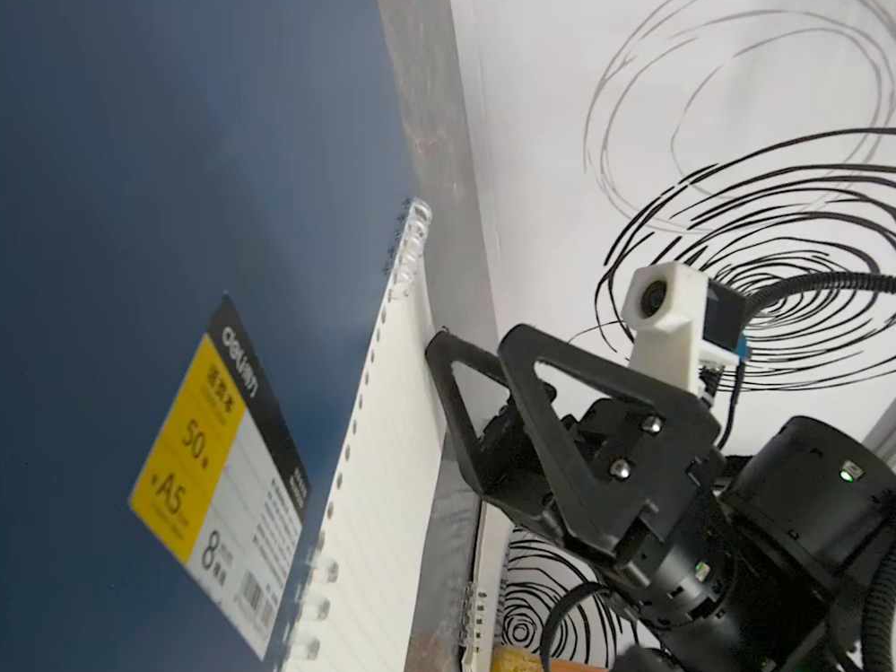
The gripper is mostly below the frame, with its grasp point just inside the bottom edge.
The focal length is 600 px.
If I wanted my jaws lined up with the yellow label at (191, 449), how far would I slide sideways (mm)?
38 millimetres left

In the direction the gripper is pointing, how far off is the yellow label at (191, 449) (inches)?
1.5 inches

